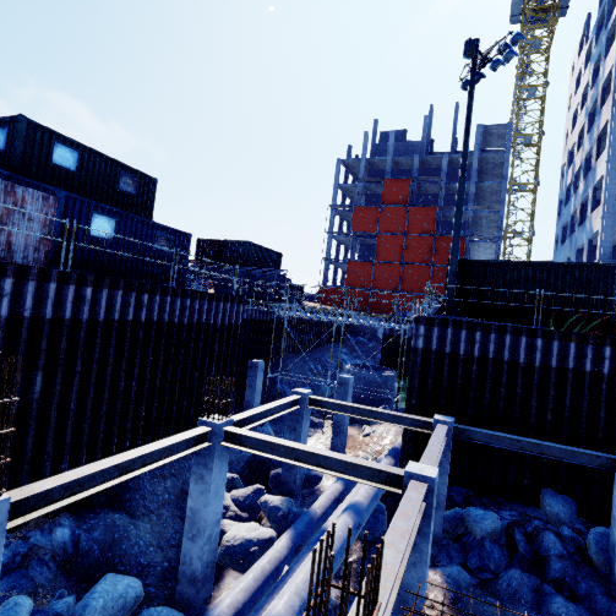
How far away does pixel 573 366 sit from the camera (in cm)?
1274

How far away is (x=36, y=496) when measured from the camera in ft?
19.9

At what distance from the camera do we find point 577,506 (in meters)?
12.5

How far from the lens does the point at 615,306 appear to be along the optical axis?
41.2 feet

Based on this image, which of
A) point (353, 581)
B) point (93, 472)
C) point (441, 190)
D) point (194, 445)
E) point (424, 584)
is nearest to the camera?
point (93, 472)

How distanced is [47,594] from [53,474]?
2875 millimetres

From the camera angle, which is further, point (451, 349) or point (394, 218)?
point (394, 218)

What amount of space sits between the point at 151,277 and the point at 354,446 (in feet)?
41.0

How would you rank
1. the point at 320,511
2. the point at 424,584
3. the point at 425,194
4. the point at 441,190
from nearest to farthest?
the point at 424,584 < the point at 320,511 < the point at 441,190 < the point at 425,194

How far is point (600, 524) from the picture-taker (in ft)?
40.1

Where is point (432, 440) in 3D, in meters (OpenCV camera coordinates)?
(3.34, 3.50, 10.31)

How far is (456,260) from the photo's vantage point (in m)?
15.1

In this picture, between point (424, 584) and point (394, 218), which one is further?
point (394, 218)

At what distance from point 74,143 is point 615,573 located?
22.4 m

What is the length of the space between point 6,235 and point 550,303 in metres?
17.9

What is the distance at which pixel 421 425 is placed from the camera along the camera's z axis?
41.3ft

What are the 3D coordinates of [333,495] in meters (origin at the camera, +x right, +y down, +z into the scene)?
(0.95, 6.62, 14.02)

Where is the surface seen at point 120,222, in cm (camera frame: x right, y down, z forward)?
(-688, -319, 1485)

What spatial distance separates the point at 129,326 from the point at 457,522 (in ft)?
39.5

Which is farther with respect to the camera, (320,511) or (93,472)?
(320,511)

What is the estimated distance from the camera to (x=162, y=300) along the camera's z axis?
1389cm

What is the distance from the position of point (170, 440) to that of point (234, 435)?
5.23 ft

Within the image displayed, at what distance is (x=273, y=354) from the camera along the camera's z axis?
1168 inches
